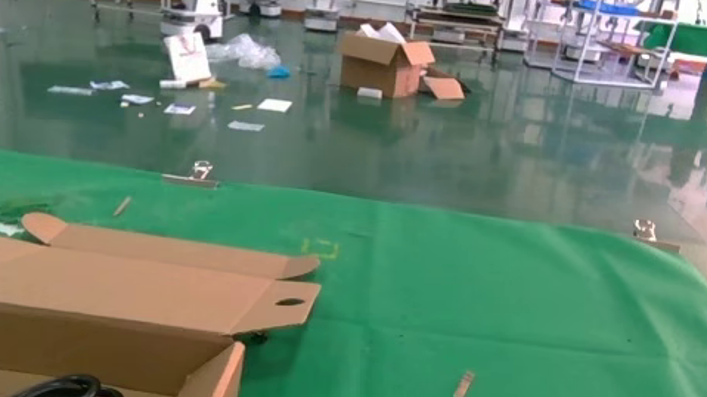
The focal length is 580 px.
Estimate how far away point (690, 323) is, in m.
0.553
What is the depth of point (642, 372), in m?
0.483
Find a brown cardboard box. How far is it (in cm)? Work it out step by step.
Position in the image: (383, 65)
Endpoints: (343, 61), (421, 72)
Size in pixels = √((421 − 343)² + (72 − 61)²) = 79 px
Real size ≈ 57.1 cm
Distance from the camera = focal length × real size / size in pixels = 580 × 57.1 / 79 = 419.2 cm
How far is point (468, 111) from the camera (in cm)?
407.7
